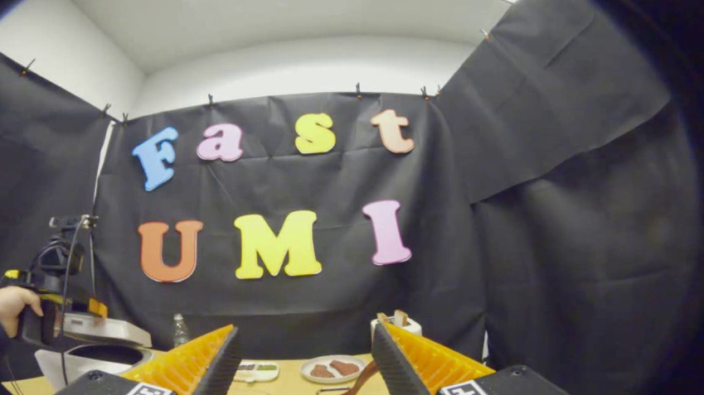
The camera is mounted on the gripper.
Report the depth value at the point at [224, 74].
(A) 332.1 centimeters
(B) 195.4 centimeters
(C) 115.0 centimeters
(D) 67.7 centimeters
(B)
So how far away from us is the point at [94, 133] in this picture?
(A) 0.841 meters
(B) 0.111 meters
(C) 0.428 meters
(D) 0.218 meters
(A)
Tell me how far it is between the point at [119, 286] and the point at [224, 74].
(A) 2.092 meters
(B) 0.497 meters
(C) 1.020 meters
(A)
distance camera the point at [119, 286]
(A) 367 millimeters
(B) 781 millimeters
(B)
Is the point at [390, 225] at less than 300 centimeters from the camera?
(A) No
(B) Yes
(B)
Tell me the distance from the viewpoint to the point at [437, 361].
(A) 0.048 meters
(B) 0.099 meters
(B)
